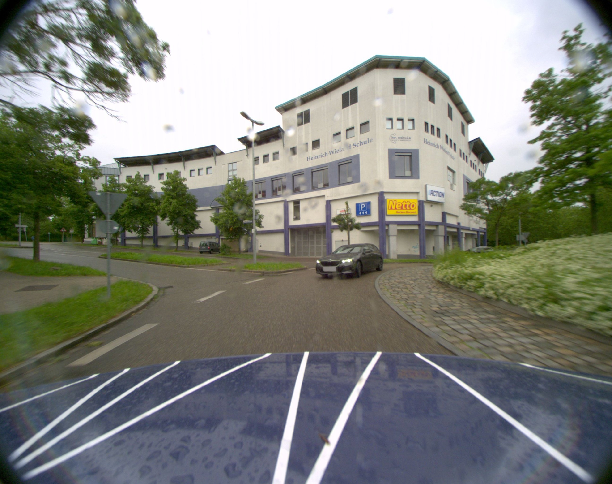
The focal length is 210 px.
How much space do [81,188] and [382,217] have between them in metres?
25.8

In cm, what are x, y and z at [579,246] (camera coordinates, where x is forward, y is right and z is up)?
(592, 749, -6)

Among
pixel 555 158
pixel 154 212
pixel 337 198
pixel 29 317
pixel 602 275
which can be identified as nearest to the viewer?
pixel 602 275

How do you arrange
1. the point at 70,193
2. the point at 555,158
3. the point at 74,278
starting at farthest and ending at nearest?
the point at 70,193 → the point at 74,278 → the point at 555,158

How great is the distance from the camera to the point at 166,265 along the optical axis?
16.0 metres

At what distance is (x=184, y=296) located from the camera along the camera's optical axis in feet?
24.7

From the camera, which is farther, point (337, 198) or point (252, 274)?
point (337, 198)

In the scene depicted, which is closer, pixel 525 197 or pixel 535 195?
pixel 535 195

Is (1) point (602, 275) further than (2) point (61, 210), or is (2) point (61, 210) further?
(2) point (61, 210)

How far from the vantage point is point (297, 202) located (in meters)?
33.5

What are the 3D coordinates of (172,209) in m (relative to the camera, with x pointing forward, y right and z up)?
(30.24, -19.02, 4.94)

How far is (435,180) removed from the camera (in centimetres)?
2629

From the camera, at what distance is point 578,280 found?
11.8ft

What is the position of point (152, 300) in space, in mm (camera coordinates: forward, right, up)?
(6783, -4880, -1774)

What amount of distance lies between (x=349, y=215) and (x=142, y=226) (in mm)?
34787

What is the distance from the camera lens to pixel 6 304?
6.12 meters

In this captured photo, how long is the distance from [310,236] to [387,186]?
13.3 metres

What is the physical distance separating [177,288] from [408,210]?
960 inches

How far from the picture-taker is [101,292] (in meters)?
7.17

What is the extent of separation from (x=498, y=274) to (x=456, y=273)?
1303mm

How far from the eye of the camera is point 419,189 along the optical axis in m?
25.4

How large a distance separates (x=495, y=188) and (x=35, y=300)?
101ft

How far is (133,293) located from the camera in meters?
6.86
